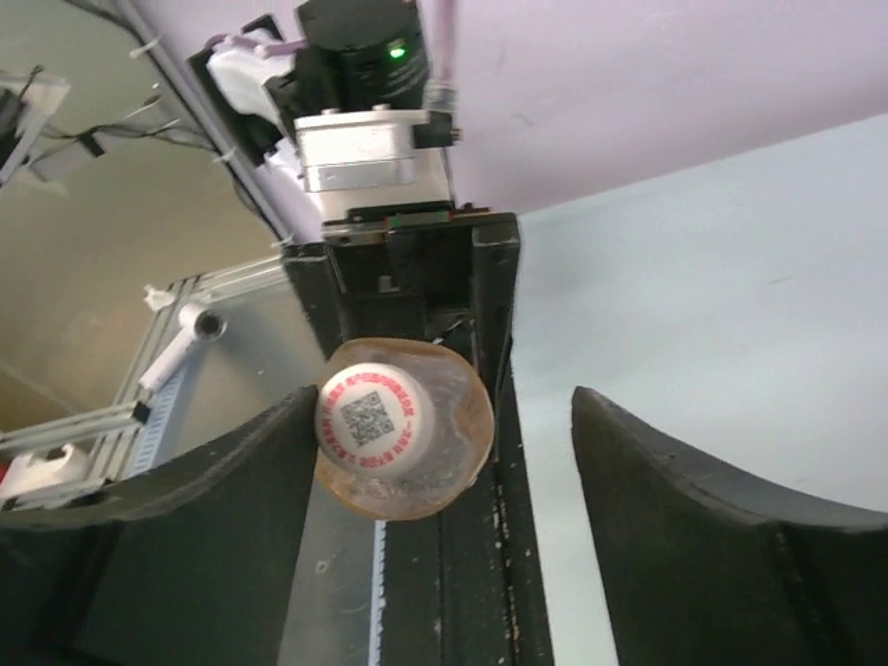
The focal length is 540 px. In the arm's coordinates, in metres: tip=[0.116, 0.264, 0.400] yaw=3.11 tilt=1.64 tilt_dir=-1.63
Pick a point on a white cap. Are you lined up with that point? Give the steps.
White cap: at (375, 415)
Spot straight below the gripper: (445, 398)
Gap right in the image ≈ -0.017 m
Gap up in the image ≈ -0.007 m
Image right, in the arm's axes = (cos(yaw), sin(yaw)) = (cos(3.11), sin(3.11)) = (-1.000, 0.032)
Image up, in the arm's axes = (-sin(yaw), cos(yaw)) = (-0.032, -1.000)
Move = gap right · image right + gap up · image up = -0.017 · (-1.000, 0.032) + (-0.007) · (-0.032, -1.000) = (0.017, 0.006) m
Target = tip + move = (0.116, 0.264) + (0.017, 0.006) = (0.133, 0.270) m
Distance to move = √(0.017² + 0.006²) = 0.018 m
Lined up (within 0.02 m)? 0.018 < 0.02, so yes
